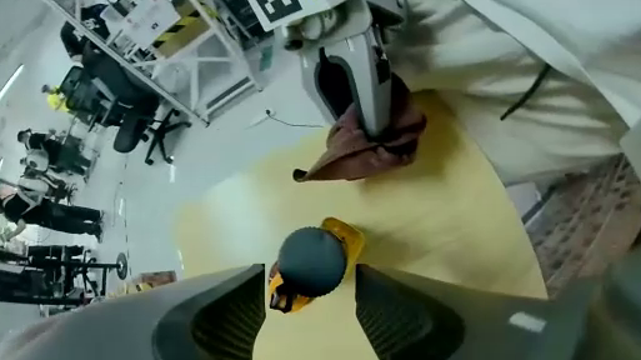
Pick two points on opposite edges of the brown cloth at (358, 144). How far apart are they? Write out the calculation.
True size ≈ 6.5 cm
Edges: (340, 118), (379, 173)
Apparent size = √((379 − 340)² + (173 − 118)²) = 67 px
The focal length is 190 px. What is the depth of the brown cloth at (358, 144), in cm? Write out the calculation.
Depth = focal length × true size ÷ apparent size = 190 × 6.5 ÷ 67 = 18.4 cm
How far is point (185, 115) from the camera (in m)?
1.686
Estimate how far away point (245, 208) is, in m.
0.332
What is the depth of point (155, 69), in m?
1.032
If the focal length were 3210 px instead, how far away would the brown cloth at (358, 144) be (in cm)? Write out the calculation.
Depth = focal length × true size ÷ apparent size = 3210 × 6.5 ÷ 67 = 311.4 cm
